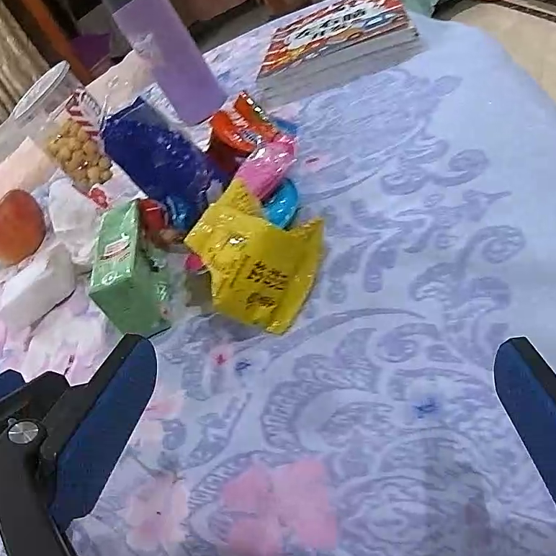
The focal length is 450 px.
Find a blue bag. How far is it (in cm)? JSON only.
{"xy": [162, 157], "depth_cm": 25.5}
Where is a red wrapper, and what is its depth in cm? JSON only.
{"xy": [241, 132], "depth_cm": 32.0}
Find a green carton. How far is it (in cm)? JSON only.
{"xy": [126, 272], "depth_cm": 22.8}
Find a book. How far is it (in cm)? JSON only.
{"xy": [342, 31], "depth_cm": 42.1}
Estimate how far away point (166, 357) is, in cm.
23.0
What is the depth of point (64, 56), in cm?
231.0
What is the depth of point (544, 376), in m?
0.09
